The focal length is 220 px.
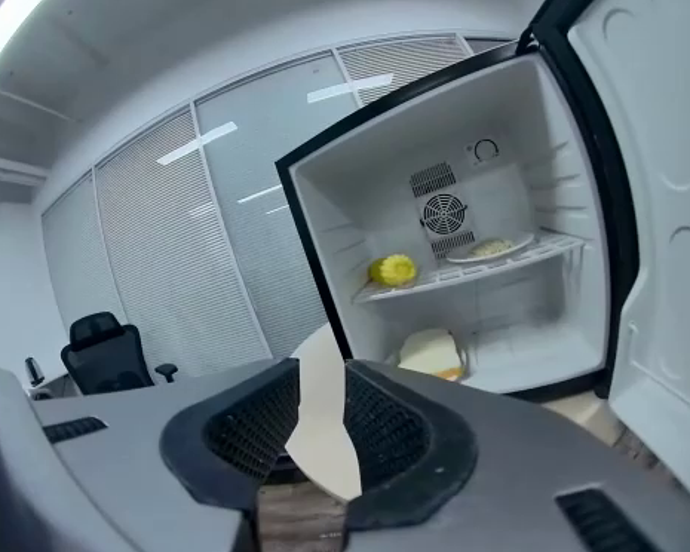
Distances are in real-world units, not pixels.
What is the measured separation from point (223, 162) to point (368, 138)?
1348 mm

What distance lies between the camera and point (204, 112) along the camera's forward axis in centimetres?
113.9

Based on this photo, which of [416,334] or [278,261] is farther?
[278,261]

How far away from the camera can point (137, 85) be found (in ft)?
3.35

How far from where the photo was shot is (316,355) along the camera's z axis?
2.248 ft

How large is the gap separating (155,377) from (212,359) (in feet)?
2.17

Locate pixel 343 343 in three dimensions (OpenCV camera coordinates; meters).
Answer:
(-0.001, 0.110, 0.362)

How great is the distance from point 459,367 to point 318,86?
1671 millimetres

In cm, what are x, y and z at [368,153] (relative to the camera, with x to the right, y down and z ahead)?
(4.1, -19.6, 32.9)

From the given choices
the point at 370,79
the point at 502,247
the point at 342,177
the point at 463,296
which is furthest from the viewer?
the point at 370,79

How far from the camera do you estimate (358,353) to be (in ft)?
1.18

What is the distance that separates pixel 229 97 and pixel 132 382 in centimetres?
198.9

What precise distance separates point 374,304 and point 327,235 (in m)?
0.17

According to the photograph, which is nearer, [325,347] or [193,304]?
[325,347]

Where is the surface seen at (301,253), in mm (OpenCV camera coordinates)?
(-259, -138, 1324)

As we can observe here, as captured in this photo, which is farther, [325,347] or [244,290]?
[244,290]

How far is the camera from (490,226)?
39.9cm

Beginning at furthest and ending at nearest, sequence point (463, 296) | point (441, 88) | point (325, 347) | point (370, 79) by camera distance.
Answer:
1. point (370, 79)
2. point (325, 347)
3. point (463, 296)
4. point (441, 88)

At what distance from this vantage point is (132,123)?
1.09 m

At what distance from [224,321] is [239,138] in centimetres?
121.8

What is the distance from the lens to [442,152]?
0.38 metres

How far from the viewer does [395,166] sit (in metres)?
0.42

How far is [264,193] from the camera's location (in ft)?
4.11
